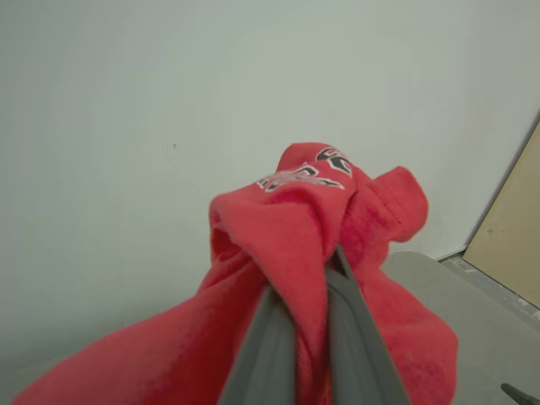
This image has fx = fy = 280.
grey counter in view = Yes
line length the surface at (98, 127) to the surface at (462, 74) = 84 cm
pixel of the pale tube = Not in view
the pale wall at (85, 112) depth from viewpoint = 40 cm
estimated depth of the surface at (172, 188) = 48 cm
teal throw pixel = Not in frame
